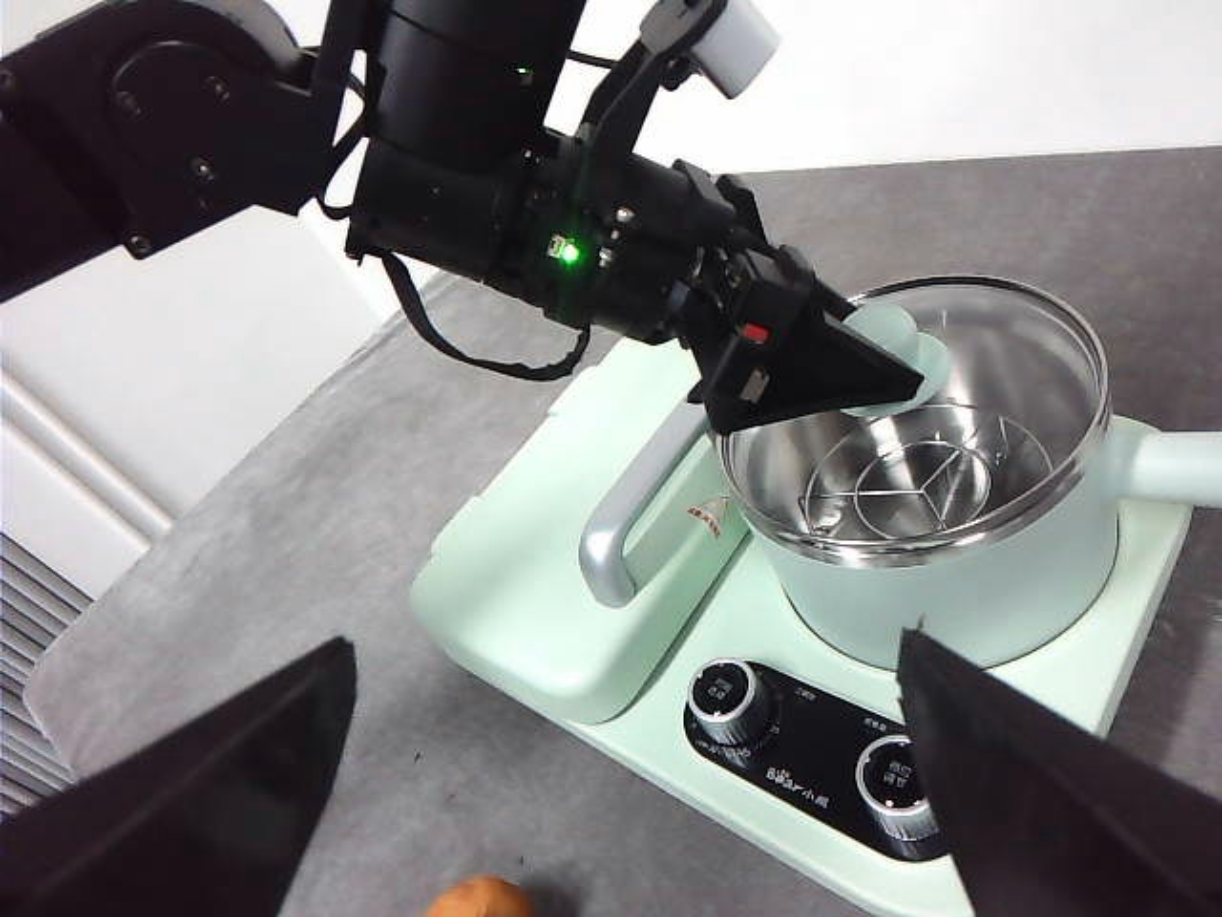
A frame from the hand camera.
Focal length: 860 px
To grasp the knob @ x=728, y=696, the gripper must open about 3.2 centimeters.
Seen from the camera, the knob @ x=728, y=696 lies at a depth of 38.3 centimeters.
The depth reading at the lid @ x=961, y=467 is 38.8 centimeters.
